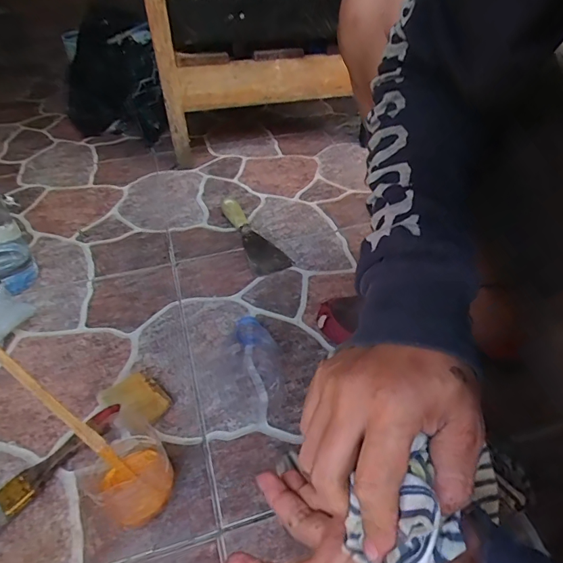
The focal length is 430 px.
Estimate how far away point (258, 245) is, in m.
0.709
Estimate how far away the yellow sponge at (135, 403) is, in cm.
48.1
